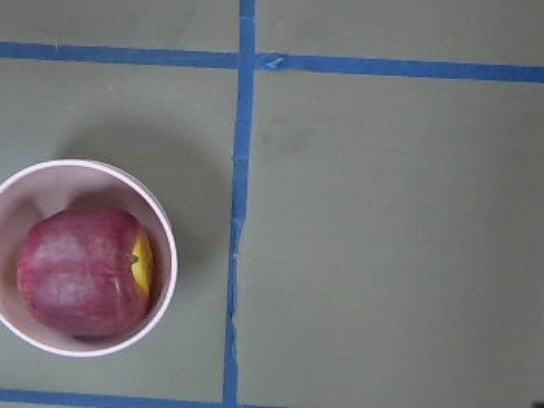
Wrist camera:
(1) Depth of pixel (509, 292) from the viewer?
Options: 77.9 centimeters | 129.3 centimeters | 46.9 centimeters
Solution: 46.9 centimeters
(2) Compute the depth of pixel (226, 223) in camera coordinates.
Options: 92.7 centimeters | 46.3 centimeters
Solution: 46.3 centimeters
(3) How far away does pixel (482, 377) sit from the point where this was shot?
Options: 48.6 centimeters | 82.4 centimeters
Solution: 48.6 centimeters
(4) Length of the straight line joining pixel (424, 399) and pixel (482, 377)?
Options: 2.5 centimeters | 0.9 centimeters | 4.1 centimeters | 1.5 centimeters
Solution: 4.1 centimeters
